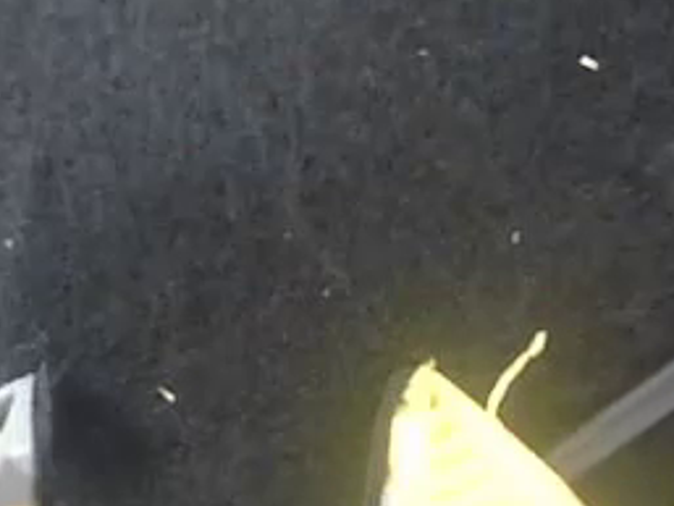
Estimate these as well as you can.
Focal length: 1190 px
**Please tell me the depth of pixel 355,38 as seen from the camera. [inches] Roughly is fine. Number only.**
5

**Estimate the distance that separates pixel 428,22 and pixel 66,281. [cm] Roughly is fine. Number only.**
4

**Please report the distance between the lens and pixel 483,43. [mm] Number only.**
119

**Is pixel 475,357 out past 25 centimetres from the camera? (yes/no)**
no

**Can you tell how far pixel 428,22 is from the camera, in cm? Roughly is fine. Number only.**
12

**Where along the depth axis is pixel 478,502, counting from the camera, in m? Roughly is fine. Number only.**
0.10

